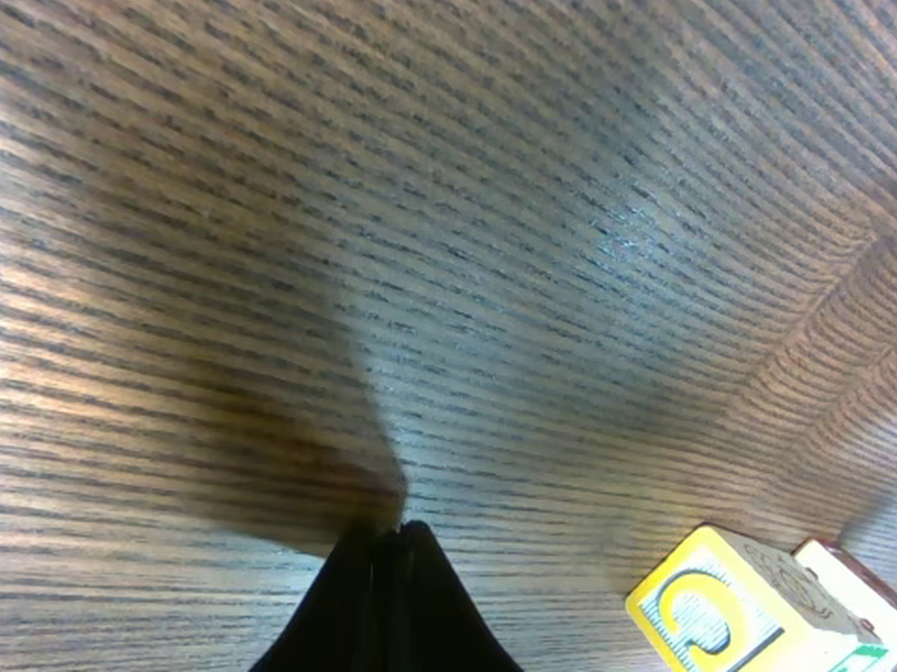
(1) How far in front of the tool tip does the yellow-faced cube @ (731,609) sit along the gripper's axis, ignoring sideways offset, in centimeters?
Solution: about 1.9 cm
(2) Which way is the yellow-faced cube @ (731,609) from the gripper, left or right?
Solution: right
